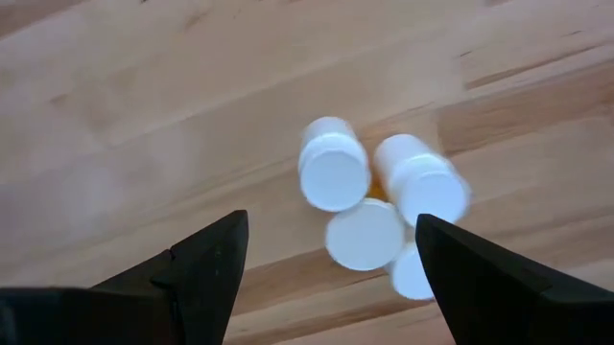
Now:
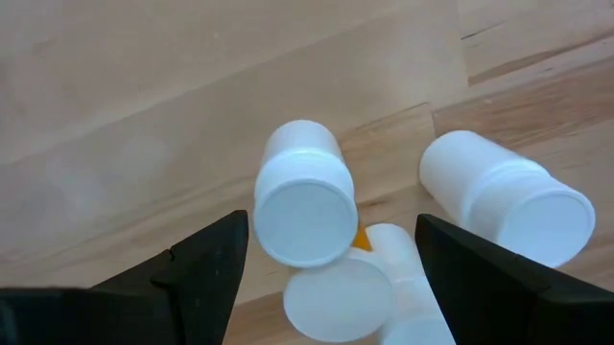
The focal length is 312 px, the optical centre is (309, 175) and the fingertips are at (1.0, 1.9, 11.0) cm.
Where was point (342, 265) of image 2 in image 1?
[363, 209]
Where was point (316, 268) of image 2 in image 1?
[346, 212]
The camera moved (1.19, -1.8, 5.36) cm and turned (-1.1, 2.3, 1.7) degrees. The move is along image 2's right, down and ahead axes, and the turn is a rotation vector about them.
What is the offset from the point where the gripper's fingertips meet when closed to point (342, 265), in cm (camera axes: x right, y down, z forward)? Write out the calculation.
Same point in image 1: (363, 209)
Lens distortion: small
Without the rotation = (363, 209) rotated by (1.1, -2.3, -1.7) degrees = (351, 201)
Parallax in y = 201 − 265 = -64 px
Pixels from centre = 201 − 175 = 26 px
Depth = (focal length × move down − pixels from centre × move ahead) ÷ parallax = (312 × (-1.8) − 26 × 5.36) ÷ (-64) = (-561.6 − 139.36) ÷ (-64) = -700.96 ÷ (-64) = 11.0 cm
Right of the camera = (x − centre x) × depth ÷ focal length = (342 − 309) × 11.0 ÷ 312 = 1.2 cm
Down from the camera = (y − centre y) × depth ÷ focal length = (265 − 175) × 11.0 ÷ 312 = 3.2 cm
Offset = (right, down, depth) − fingertips = (1.2, 3.2, 11.0) − (1.0, 1.9, 11.0) = (0.2, 1.3, 0.0) cm
Between the fingers? maybe
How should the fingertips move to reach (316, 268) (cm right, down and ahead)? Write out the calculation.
Same point in image 1: (346, 212)
Lens distortion: small
Without the rotation = (346, 212) rotated by (1.1, -2.3, -1.7) degrees = (334, 205)
Parallax in y = 205 − 268 = -63 px
Pixels from centre = 205 − 175 = 30 px
Depth = (focal length × move down − pixels from centre × move ahead) ÷ parallax = (312 × (-1.8) − 30 × 5.36) ÷ (-63) = (-561.6 − 160.8) ÷ (-63) = -722.4 ÷ (-63) = 11.5 cm
Right of the camera = (x − centre x) × depth ÷ focal length = (316 − 309) × 11.5 ÷ 312 = 0.3 cm
Down from the camera = (y − centre y) × depth ÷ focal length = (268 − 175) × 11.5 ÷ 312 = 3.4 cm
Offset = (right, down, depth) − fingertips = (0.3, 3.4, 11.5) − (1.0, 1.9, 11.0) = (-0.7, 1.5, 0.5) cm
Between the fingers? maybe
